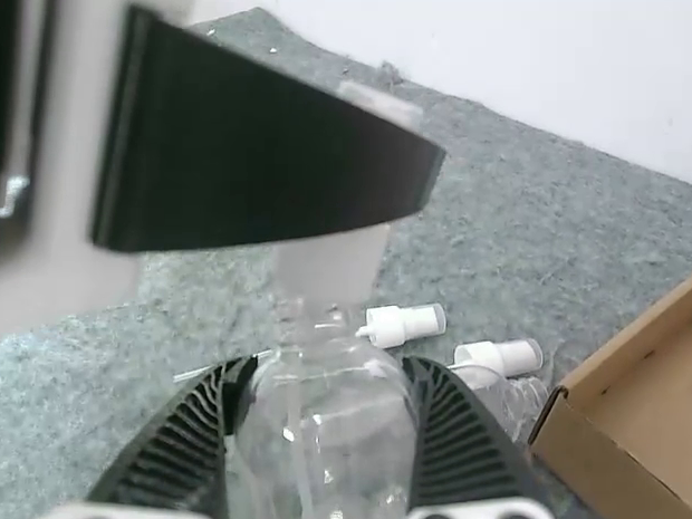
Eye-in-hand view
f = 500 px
Check: point 498,405 nearer than 4 inches to camera? (Y/N)
Answer:
N
Check: point 332,53 nearer than 10 inches to camera? (Y/N)
Answer:
N
Check: point 192,407 nearer than 2 inches to camera? (Y/N)
Answer:
N
Check: point 516,393 nearer than 20 inches to camera? (Y/N)
Answer:
Y
Check: point 527,151 nearer than 10 inches to camera? (Y/N)
Answer:
N
